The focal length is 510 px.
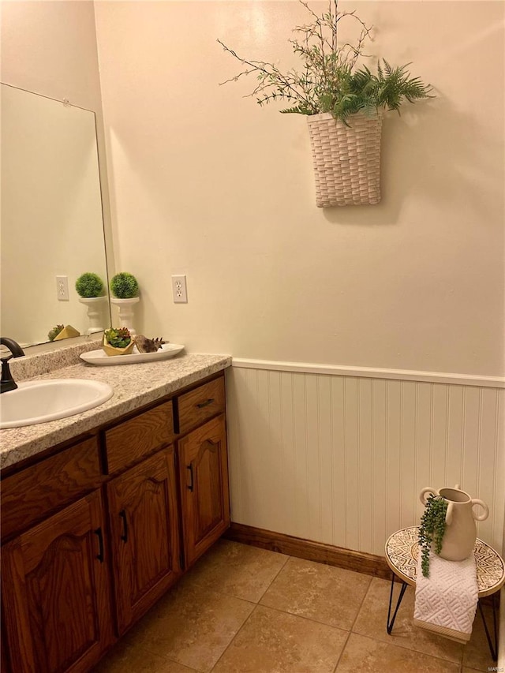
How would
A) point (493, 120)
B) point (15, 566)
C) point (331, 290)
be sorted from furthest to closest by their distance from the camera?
point (331, 290) → point (493, 120) → point (15, 566)

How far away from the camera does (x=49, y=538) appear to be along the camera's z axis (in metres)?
1.28

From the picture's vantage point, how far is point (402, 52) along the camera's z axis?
5.36 feet

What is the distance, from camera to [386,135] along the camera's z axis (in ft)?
5.54

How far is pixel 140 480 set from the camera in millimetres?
1616

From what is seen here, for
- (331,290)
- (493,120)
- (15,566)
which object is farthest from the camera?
(331,290)

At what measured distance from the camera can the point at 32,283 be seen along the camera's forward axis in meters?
1.91

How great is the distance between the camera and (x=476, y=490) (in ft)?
5.68

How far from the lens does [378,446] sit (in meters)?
1.87

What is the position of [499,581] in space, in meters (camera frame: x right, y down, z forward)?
(0.73, 0.73, 1.51)

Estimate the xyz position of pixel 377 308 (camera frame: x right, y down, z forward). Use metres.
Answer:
(0.44, -0.10, 1.80)

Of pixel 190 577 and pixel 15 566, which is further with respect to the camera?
pixel 190 577

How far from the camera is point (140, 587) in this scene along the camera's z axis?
1629 mm

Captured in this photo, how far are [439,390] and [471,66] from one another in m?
1.03

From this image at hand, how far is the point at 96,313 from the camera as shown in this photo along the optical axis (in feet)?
7.20

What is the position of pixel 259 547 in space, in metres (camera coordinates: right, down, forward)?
(0.03, 0.90, 2.16)

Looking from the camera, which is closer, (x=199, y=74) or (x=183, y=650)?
(x=183, y=650)

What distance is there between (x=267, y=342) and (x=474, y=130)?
1017mm

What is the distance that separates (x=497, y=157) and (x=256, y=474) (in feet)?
4.80

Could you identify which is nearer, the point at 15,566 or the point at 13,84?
the point at 15,566

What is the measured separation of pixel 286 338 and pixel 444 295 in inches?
23.7

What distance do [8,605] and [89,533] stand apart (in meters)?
0.27

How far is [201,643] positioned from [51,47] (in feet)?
7.27
